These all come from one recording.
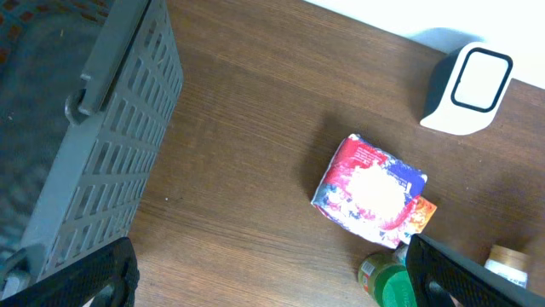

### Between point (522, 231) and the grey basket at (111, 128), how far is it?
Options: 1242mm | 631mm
631mm

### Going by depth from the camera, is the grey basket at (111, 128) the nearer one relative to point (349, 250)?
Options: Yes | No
Yes

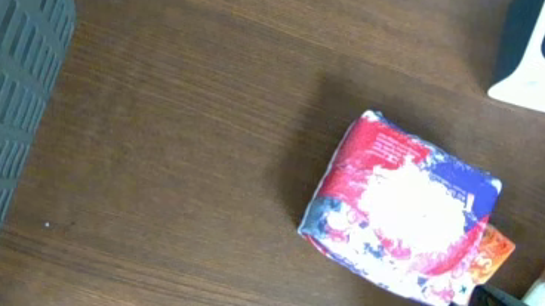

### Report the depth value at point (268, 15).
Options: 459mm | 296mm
459mm

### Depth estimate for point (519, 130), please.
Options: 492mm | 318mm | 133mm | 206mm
492mm

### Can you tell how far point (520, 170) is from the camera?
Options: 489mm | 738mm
489mm

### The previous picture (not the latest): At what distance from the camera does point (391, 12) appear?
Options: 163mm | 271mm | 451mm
451mm

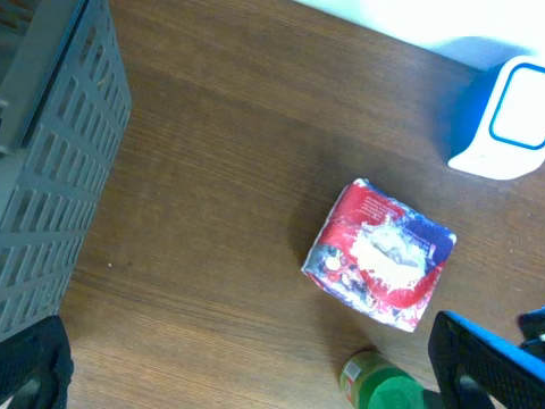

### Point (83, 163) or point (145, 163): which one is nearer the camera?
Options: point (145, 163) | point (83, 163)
point (83, 163)

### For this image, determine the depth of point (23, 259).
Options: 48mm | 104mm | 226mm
226mm

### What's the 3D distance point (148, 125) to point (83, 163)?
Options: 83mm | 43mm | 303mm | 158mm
158mm

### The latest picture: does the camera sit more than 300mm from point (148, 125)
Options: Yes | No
Yes

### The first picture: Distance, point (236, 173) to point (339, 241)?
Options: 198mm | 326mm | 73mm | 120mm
198mm

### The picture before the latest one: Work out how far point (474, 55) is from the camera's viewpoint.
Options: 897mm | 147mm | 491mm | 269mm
491mm

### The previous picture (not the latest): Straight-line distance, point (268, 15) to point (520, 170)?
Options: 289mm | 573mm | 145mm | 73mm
289mm

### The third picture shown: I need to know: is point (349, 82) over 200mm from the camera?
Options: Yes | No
Yes

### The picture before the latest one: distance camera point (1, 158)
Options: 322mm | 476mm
322mm

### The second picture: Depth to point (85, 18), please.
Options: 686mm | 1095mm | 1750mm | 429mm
429mm

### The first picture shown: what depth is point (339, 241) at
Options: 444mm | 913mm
444mm

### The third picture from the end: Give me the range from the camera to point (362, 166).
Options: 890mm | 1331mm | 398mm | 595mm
398mm

